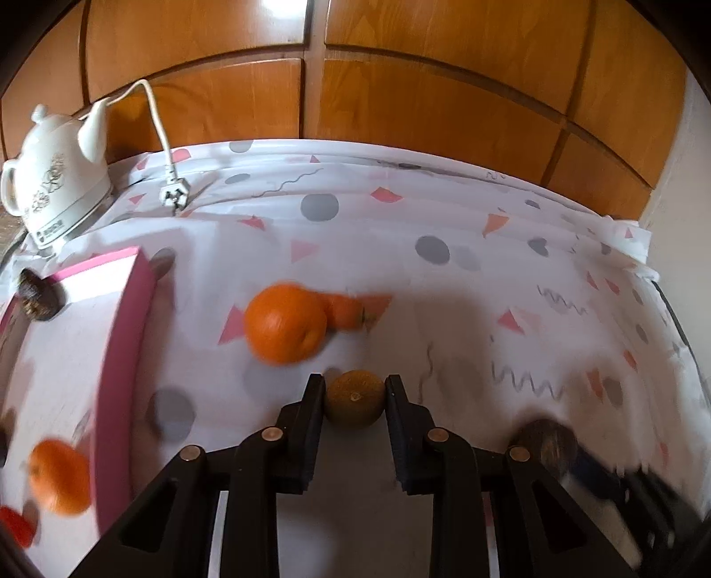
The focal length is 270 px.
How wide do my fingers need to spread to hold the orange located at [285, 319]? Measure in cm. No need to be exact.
4 cm

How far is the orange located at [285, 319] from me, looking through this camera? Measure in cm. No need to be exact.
11 cm

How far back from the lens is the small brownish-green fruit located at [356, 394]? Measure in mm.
106 mm

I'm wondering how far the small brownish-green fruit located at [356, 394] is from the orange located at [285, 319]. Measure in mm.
43 mm

